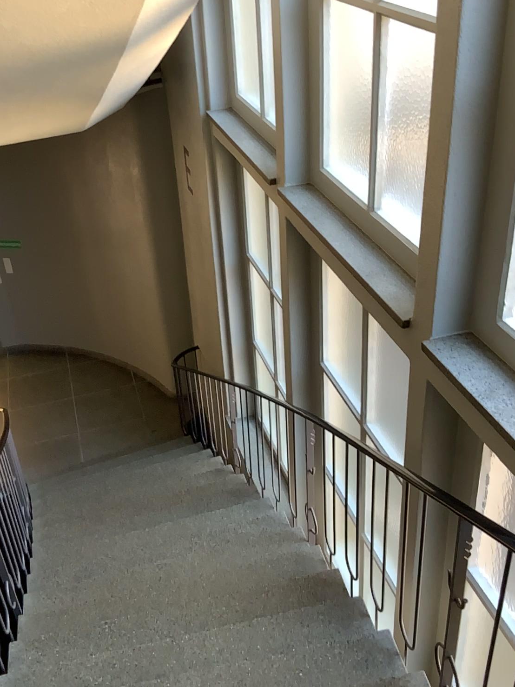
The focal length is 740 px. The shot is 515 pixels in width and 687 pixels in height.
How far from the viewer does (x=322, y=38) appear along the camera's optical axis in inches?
140

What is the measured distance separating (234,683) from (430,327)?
5.06 ft

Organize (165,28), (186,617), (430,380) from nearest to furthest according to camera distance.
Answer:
(430,380) < (186,617) < (165,28)

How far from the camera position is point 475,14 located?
2.12m

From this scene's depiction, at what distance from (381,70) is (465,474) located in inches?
65.1

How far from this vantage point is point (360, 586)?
3.43 m

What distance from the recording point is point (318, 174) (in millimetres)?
3917

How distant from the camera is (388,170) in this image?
122 inches

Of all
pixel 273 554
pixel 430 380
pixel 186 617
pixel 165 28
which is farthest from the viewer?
pixel 273 554

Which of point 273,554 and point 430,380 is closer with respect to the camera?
point 430,380

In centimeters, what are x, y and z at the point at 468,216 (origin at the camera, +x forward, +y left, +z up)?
(249, -71, 43)

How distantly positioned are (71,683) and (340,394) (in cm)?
207

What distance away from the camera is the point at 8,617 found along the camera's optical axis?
3.54 metres

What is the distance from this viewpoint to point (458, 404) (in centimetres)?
259

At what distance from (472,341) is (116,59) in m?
2.62

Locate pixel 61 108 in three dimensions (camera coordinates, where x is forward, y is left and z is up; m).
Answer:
(4.78, 1.28, 1.53)

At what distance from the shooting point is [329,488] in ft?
13.1

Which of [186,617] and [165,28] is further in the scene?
[165,28]

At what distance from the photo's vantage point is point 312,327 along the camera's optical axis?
458cm

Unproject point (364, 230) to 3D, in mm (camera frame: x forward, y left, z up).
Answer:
(3401, -489, 519)

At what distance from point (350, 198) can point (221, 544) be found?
2189 mm

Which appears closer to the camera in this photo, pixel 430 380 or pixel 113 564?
pixel 430 380

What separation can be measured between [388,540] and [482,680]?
0.89 meters
